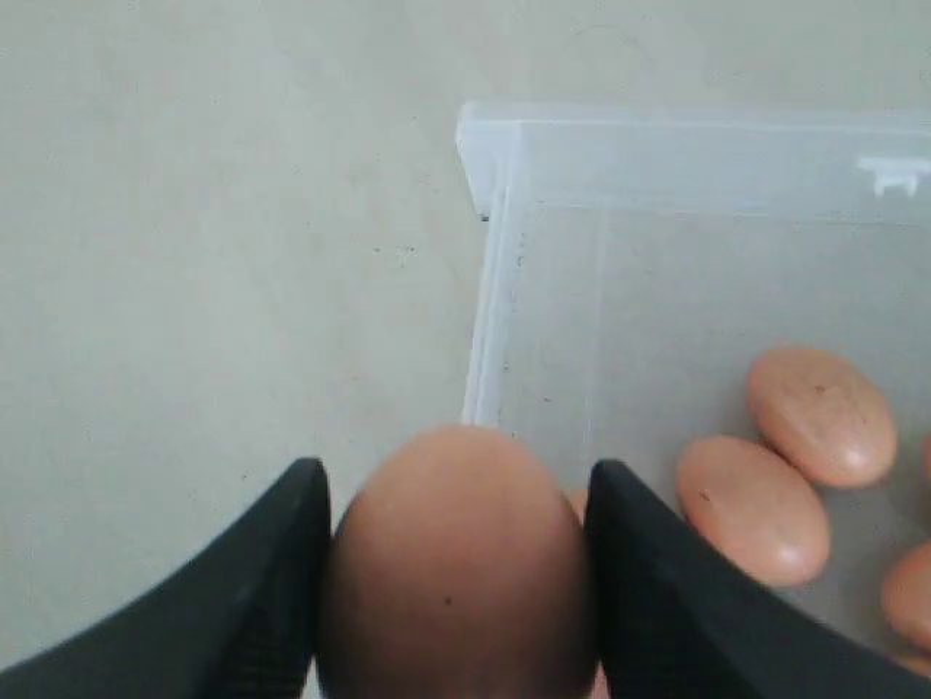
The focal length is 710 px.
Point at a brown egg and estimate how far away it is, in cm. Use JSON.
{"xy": [457, 596], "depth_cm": 8.8}
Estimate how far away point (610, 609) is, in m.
0.103
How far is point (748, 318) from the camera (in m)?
0.311
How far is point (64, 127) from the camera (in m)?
0.406
